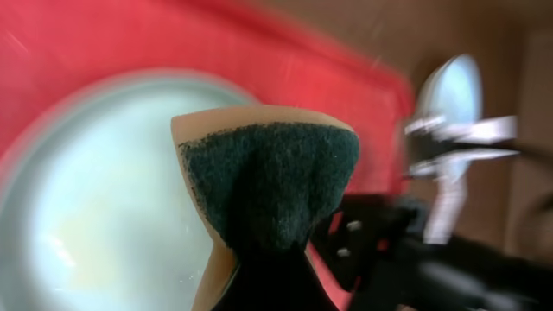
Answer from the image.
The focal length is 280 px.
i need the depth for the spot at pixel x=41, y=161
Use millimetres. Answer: 144 millimetres, roughly.
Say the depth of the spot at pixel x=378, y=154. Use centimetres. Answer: I'd estimate 33 centimetres.
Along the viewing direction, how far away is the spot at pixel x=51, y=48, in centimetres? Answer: 14 centimetres, roughly.
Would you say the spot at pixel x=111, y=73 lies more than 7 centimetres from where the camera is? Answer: yes
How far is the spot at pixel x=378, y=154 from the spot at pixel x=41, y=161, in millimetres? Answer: Best guess: 305 millimetres.
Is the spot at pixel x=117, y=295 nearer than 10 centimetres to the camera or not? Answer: no
